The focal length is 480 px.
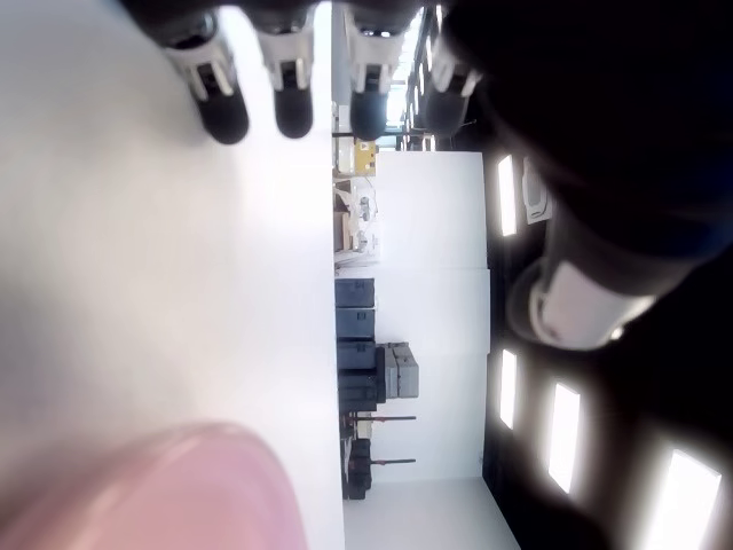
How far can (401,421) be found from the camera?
3.089m

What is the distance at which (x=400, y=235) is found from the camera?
3.048 metres

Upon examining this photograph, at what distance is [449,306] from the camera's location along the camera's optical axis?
304.3 cm

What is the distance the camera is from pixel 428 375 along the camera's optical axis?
305.6 cm

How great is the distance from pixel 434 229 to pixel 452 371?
92.6 cm

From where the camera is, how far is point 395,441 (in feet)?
10.149

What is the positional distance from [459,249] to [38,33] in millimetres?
3061

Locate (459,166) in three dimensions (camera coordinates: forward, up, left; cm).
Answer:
(299.2, 75.9, -61.3)

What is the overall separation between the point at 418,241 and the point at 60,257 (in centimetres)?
301.8

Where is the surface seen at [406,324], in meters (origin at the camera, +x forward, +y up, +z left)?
(3.048, -0.259, -0.261)

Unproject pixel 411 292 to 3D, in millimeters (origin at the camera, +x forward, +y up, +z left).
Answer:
(3044, -55, -296)

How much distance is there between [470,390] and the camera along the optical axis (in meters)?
3.049

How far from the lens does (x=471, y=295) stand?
3036mm

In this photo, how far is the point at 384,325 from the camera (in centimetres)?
304.5

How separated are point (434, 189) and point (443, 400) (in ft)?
4.506

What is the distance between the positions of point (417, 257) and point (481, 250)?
0.420 metres

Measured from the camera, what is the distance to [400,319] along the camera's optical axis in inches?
119.99

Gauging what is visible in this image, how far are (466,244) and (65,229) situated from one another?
3057 millimetres
